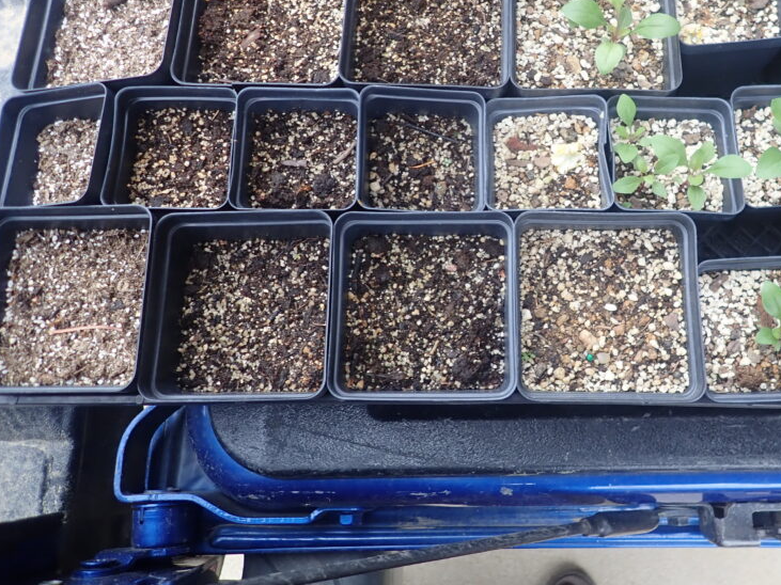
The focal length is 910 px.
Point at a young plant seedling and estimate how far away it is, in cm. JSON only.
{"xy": [667, 161], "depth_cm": 44.8}
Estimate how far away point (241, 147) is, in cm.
49.1
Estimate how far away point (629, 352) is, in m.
0.458
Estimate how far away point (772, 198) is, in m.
0.481
